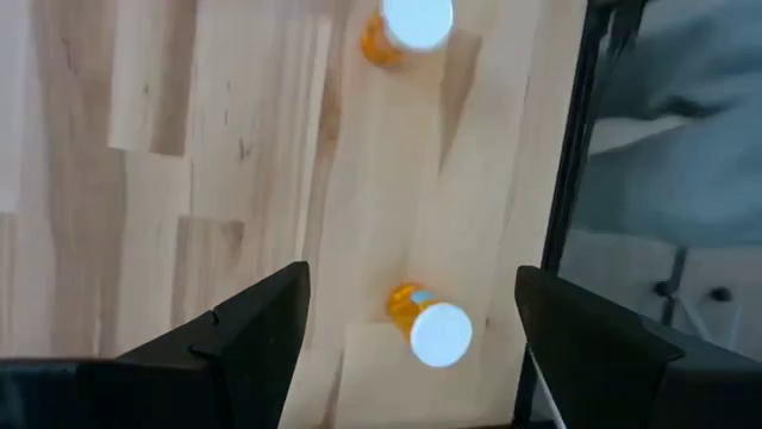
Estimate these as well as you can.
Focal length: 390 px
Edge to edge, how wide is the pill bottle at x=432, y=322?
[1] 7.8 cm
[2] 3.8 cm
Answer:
2
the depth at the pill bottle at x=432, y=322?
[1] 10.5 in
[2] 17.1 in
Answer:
1
